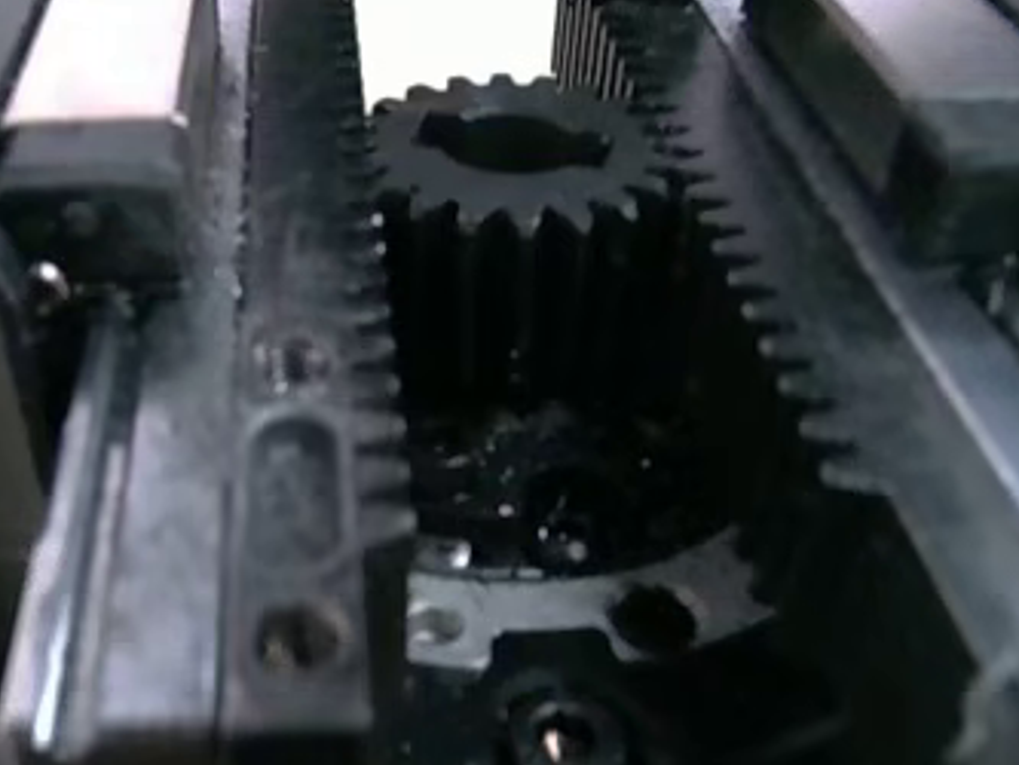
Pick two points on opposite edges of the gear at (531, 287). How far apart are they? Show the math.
Actual span ≈ 1.8 cm
Edge pixels: (516, 85), (541, 405)
Apparent span = √((541 - 516)² + (405 - 85)²) = 321 px
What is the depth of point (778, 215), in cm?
5.7
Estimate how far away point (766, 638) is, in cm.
5.6
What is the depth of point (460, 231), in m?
0.06
